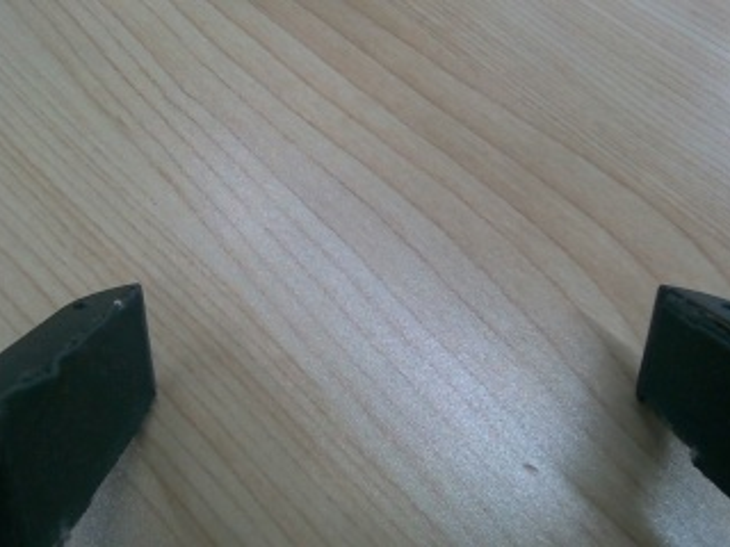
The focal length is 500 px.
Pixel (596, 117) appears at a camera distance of 13.0 cm.
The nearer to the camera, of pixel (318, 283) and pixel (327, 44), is pixel (318, 283).
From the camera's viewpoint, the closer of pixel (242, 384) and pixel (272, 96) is pixel (242, 384).
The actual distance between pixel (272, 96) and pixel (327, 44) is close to 2.5 cm.
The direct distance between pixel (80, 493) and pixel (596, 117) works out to 13.7 cm.
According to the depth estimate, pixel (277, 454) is 9.2 cm from the camera.
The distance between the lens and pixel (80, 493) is 6.3 cm.
